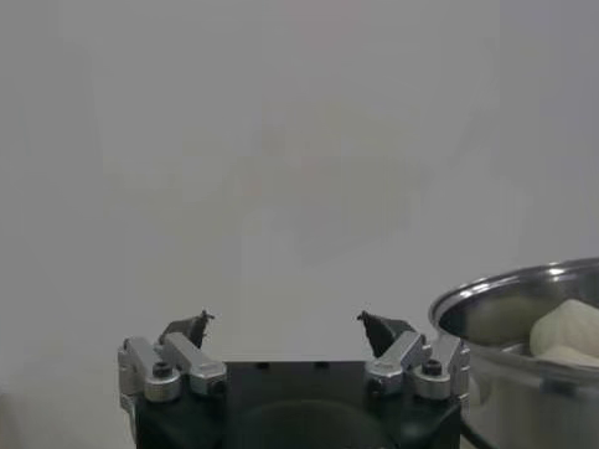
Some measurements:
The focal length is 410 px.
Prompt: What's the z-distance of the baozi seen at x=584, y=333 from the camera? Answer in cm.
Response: Approx. 36 cm

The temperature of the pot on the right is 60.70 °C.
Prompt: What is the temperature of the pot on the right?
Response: 60.70 °C

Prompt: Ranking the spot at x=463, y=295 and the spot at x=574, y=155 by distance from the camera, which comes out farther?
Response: The spot at x=574, y=155

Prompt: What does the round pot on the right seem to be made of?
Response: It seems to be made of shiny metal, probably stainless steel.

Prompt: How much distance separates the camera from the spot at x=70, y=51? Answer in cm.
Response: Approx. 59 cm

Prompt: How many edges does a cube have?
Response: A cube has twelve edges.

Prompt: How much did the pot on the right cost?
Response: Can't tell from the photo.

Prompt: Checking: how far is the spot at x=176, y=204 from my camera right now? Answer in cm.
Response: Approx. 61 cm

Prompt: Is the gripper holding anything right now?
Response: No, its jaws are open with nothing between them.

